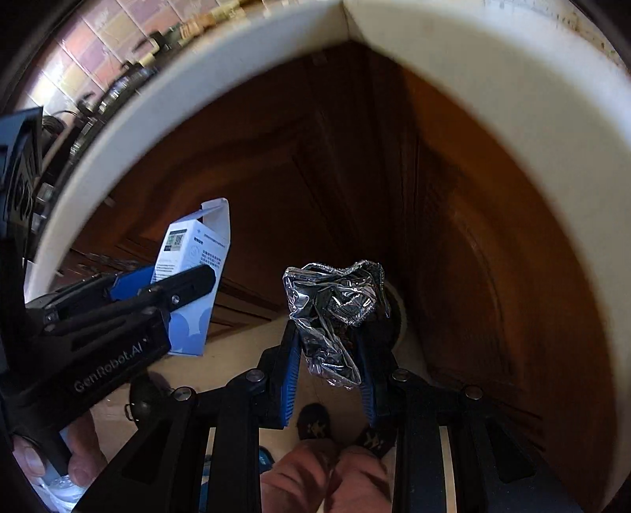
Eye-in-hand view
<question>What's the camera depth reading for the spot at pixel <297, 124>? Measure in inches. A rough figure will do.</question>
<answer>I'd say 8 in.</answer>
<question>What's the range from the camera to the spot at pixel <332, 63>? Measure in inches. A rough figure will do.</question>
<answer>Close to 5 in.</answer>
<question>need distance the spot at pixel <354, 211> to the spot at pixel <332, 63>
Measure in inches. A rough figure will do.</question>
<answer>It comes to 10 in.</answer>
<question>What distance separates the spot at pixel <280, 207> from the camera? Measure in inches. A rough figure will do.</question>
<answer>Roughly 12 in from the viewpoint.</answer>
<question>depth of the spot at pixel <354, 211>
Measure in inches. A rough figure will do.</question>
<answer>It's 15 in away.</answer>
<question>In this picture, how far from the camera is the spot at pixel <291, 453>? Measure in inches. A rough figure will do.</question>
<answer>20 in, roughly.</answer>
<question>Looking at this photo, what's the depth of the spot at pixel <235, 255>? Measure in inches. A rough figure will do.</question>
<answer>Around 15 in.</answer>
<question>Looking at this photo, what's the depth of the spot at pixel <195, 81>? Measure in inches. A rough figure will do.</question>
<answer>That's 5 in.</answer>
